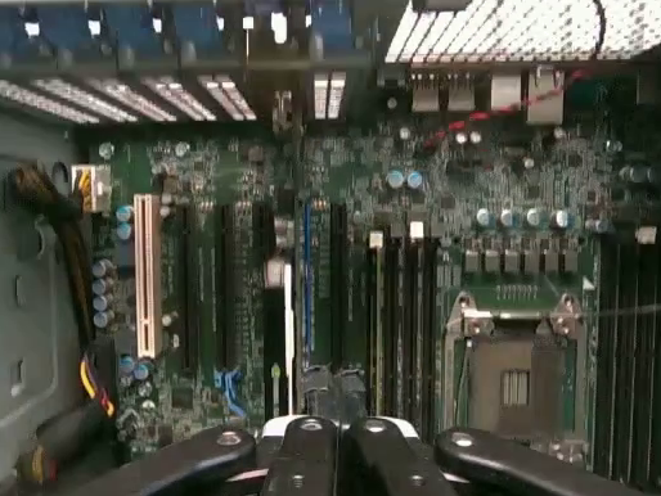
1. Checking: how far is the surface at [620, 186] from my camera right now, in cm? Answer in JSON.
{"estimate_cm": 27.5}
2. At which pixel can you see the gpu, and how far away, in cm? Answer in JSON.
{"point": null, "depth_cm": null}
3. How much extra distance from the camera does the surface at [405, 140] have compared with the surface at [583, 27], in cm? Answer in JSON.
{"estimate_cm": 7.7}
